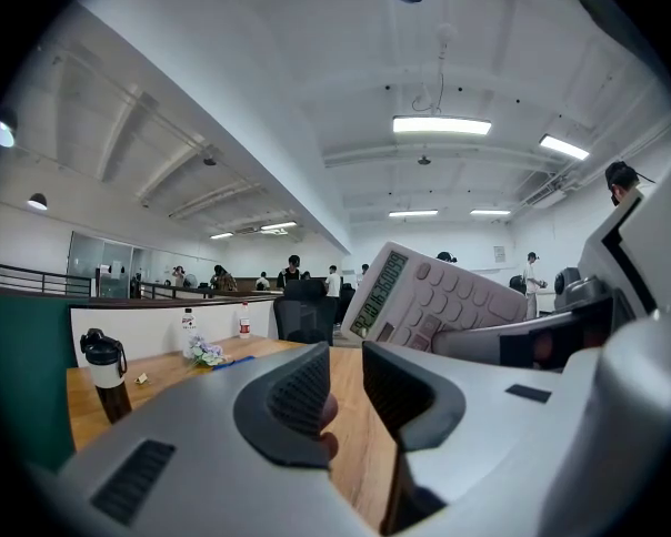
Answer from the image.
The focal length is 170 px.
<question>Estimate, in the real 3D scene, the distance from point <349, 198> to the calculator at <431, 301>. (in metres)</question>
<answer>The vector from point <349, 198> to the calculator at <431, 301> has a length of 4.2 meters.</answer>
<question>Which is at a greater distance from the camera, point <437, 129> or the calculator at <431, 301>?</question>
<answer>Measured from the camera, the farther of point <437, 129> and the calculator at <431, 301> is point <437, 129>.</answer>
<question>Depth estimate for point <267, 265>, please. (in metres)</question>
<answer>In this image, the depth of point <267, 265> is roughly 5.1 meters.</answer>
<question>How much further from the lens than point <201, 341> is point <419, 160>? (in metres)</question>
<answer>The depth of point <419, 160> exceeds that of point <201, 341> by 1.3 meters.</answer>
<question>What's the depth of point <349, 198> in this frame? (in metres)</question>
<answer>Relative to the camera, point <349, 198> sits at a depth of 3.9 meters.</answer>
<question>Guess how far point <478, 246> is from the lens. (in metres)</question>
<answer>The distance from the camera to point <478, 246> is 4.1 meters.</answer>
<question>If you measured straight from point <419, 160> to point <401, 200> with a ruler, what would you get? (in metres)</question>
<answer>Taking depth into account, point <419, 160> and point <401, 200> are 2.1 meters apart.</answer>
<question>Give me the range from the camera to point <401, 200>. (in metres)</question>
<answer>Measured from the camera, point <401, 200> is 3.9 meters away.</answer>
